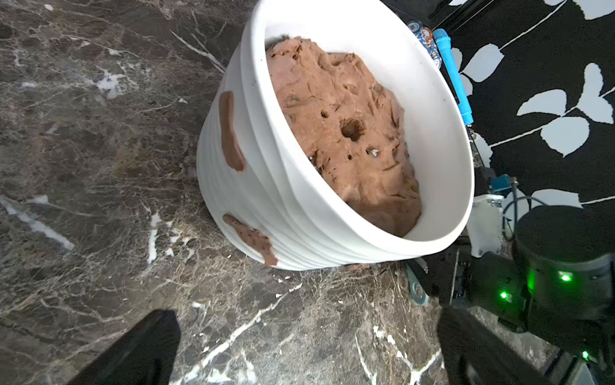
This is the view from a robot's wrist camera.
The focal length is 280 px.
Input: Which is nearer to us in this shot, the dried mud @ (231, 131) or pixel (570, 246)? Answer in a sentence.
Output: The dried mud @ (231, 131) is nearer the lens.
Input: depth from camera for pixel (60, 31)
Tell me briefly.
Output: 0.241 m, roughly.
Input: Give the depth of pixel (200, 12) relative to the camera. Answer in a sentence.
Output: I'd estimate 0.331 m.
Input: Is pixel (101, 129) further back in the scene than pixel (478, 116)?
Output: No
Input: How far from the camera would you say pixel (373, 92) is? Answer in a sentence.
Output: That's 0.248 m.
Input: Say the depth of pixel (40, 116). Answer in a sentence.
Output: Pixel (40, 116) sits about 0.219 m away.
